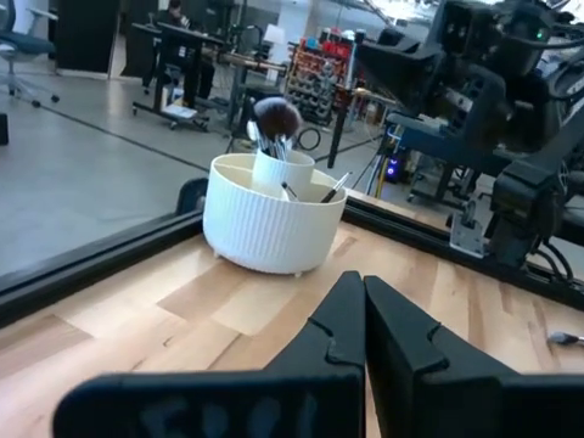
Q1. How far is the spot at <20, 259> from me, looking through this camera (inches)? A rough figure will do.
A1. 69 in

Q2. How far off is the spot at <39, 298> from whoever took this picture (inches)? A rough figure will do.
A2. 12 in

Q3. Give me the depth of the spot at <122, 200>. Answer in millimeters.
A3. 2452 mm

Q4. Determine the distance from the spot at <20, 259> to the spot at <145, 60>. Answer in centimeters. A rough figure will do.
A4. 373 cm

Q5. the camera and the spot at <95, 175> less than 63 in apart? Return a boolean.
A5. false

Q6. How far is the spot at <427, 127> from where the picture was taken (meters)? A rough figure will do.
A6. 0.87 m

